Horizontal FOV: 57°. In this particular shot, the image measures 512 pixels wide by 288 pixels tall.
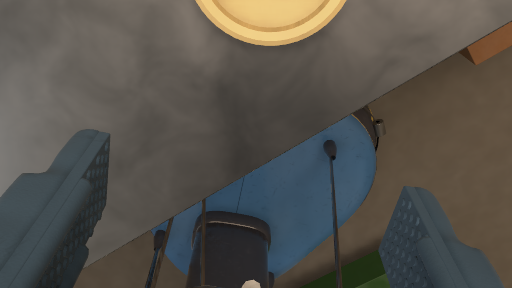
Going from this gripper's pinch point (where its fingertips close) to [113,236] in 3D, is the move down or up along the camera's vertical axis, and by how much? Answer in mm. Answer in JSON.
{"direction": "down", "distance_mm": 74}

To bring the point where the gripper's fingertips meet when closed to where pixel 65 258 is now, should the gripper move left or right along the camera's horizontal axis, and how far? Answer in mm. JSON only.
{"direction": "left", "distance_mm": 48}

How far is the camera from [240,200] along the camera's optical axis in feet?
3.450

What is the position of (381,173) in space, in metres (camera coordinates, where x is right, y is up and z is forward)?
(0.353, -0.083, 1.327)

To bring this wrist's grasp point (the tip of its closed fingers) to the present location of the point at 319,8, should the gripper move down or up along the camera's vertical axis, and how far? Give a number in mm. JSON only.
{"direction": "up", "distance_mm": 114}

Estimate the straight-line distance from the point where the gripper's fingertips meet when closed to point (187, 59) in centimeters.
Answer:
24.5

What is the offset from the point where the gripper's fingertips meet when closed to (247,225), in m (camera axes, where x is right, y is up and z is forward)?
(-0.018, -0.163, 0.885)

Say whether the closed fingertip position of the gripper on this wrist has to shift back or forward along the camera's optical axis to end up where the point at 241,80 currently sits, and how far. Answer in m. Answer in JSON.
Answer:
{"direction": "forward", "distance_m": 0.231}

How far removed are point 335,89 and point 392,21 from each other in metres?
0.069

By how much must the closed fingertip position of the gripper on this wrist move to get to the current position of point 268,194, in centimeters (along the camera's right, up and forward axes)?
(2.9, -9.5, 88.6)

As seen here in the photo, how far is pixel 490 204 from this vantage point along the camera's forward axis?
4.493ft

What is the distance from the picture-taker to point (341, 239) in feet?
4.704

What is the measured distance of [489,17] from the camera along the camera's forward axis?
1.190 ft

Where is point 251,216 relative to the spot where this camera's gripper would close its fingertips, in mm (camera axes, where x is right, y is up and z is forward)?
(-9, -147, 911)

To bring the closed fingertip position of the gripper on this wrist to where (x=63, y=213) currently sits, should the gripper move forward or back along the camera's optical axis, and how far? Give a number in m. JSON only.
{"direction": "back", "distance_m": 0.048}

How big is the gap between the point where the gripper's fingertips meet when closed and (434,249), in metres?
0.059

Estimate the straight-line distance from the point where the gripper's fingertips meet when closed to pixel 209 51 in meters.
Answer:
0.241

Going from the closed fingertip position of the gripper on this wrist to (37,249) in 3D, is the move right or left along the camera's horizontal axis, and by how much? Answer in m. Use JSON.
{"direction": "left", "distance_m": 0.044}

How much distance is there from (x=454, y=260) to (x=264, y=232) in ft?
3.095

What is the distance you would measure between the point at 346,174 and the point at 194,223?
36.1 cm
